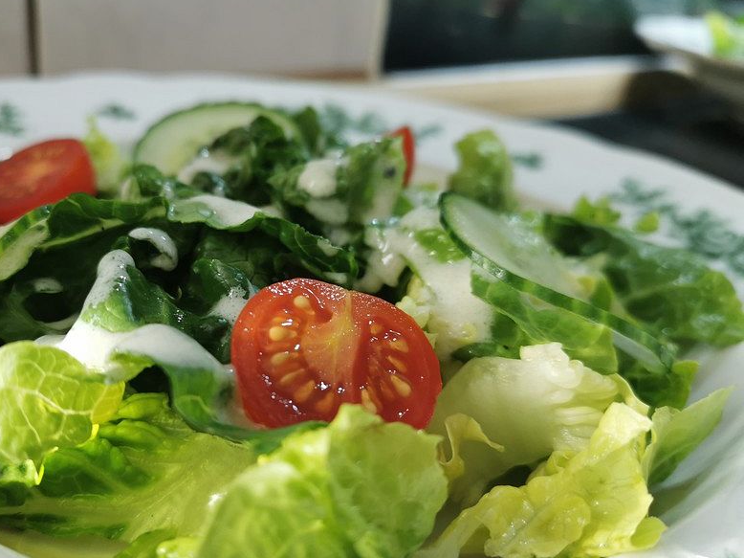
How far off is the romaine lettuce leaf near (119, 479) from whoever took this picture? Roughly 19.2 centimetres.
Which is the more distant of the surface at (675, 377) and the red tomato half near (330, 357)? It would be the surface at (675, 377).
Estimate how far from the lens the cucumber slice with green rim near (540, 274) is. That's 21.7 centimetres.
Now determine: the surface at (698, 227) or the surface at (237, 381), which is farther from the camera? The farther one is the surface at (698, 227).
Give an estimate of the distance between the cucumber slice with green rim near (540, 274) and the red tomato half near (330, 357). I get 4.6 centimetres.
